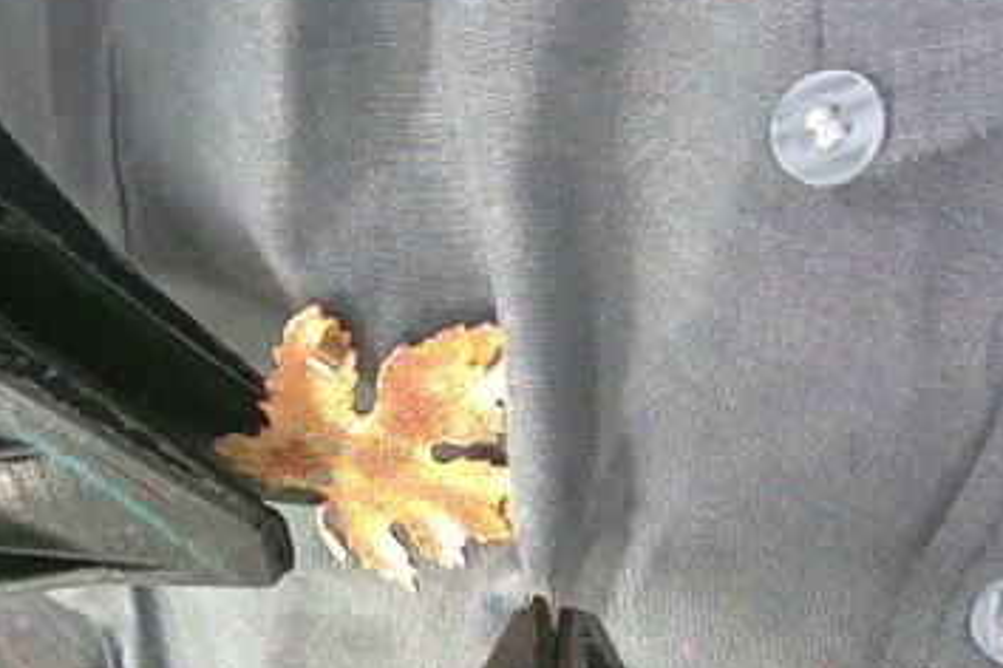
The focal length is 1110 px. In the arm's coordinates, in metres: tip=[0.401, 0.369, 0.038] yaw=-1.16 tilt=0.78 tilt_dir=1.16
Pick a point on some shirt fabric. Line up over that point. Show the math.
Shirt fabric: at (417, 66)
Spot straight below the gripper: (620, 594)
Offset right in the image ~ -0.029 m
Offset up in the image ~ 0.073 m
Image right, in the arm's axes = (cos(yaw), sin(yaw)) = (cos(-1.16), sin(-1.16)) = (0.399, -0.917)
Image up, in the arm's axes = (-sin(yaw), cos(yaw)) = (0.917, 0.399)
Move = offset right * image right + offset up * image up = -0.029 * (0.399, -0.917) + 0.073 * (0.917, 0.399) = (0.055, 0.056) m
New position = tip + move = (0.401, 0.369) + (0.055, 0.056) = (0.456, 0.425) m
Length of the move = sqrt(0.055**2 + 0.056**2) = 0.078 m
Lined up before moving (within 0.02 m)? 0.078 >= 0.02, so no
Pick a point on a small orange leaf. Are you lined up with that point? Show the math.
Small orange leaf: at (366, 462)
Spot straight below the gripper: (620, 594)
Offset right in the image ~ -0.039 m
Offset up in the image ~ 0.017 m
Image right, in the arm's axes = (cos(yaw), sin(yaw)) = (cos(-1.16), sin(-1.16)) = (0.399, -0.917)
Image up, in the arm's axes = (-sin(yaw), cos(yaw)) = (0.917, 0.399)
Move = offset right * image right + offset up * image up = -0.039 * (0.399, -0.917) + 0.017 * (0.917, 0.399) = (0.000, 0.043) m
New position = tip + move = (0.401, 0.369) + (0.000, 0.043) = (0.401, 0.412) m
Length of the move = sqrt(0.000**2 + 0.043**2) = 0.043 m
Lined up (within 0.02 m)? 0.043 >= 0.02, so no
